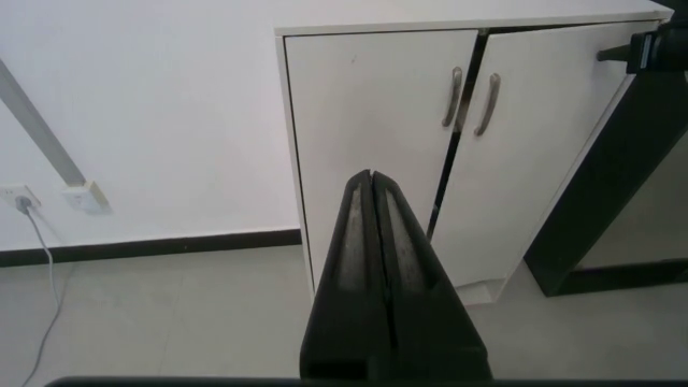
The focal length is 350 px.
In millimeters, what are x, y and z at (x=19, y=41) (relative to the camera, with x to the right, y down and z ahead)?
(-604, -292, 662)

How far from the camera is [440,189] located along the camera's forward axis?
66.3 cm

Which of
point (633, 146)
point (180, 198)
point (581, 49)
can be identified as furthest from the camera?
point (180, 198)

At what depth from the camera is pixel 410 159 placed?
22.99 inches

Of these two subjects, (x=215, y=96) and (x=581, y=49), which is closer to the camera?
(x=581, y=49)

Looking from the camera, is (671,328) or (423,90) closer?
(423,90)

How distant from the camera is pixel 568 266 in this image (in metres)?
0.887

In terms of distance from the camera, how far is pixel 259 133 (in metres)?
0.843

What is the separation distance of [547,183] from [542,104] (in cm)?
19.0

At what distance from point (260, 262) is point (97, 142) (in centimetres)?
53.7

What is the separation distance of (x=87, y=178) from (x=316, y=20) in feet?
2.583

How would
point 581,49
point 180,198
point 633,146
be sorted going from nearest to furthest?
point 581,49, point 633,146, point 180,198

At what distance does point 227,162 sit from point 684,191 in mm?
1045

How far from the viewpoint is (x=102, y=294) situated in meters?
1.031

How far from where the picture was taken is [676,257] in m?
1.016

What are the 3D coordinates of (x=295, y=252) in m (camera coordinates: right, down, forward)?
(-0.148, 0.175, 1.123)

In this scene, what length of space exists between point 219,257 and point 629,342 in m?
1.203

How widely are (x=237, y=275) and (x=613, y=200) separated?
97.9cm

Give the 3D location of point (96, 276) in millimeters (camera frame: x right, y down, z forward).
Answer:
(-747, 243, 1066)

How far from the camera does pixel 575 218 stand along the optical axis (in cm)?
85.5

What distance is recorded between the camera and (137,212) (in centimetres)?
98.4

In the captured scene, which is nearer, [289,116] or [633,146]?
[289,116]

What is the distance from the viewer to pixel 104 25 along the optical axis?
654mm
